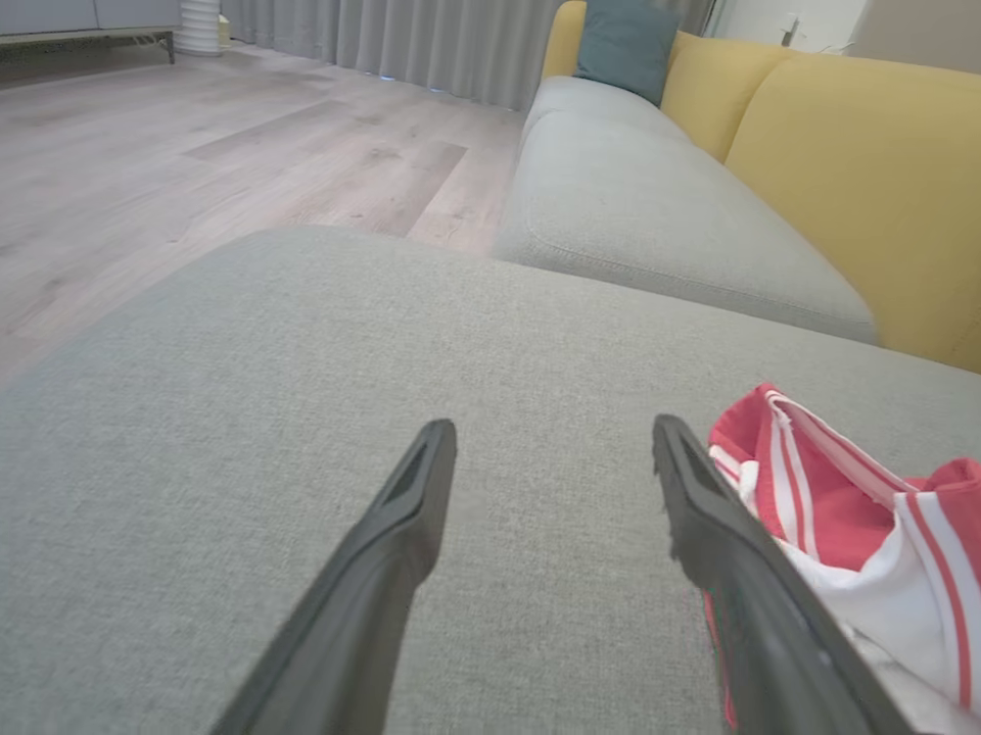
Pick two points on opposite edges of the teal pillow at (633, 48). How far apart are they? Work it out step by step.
True size ≈ 43.9 cm
Edge pixels: (582, 36), (668, 57)
Size in pixels = sqrt((668 - 582)^2 + (57 - 36)^2) = 89 px
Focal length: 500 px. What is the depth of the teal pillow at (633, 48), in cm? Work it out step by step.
Depth = focal length * true size / size in pixels = 500 * 43.9 / 89 = 246.6 cm
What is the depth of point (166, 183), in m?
1.288
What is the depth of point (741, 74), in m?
1.543
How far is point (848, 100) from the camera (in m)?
0.975
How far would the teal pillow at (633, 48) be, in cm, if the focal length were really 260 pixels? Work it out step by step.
Depth = focal length * true size / size in pixels = 260 * 43.9 / 89 = 128.2 cm
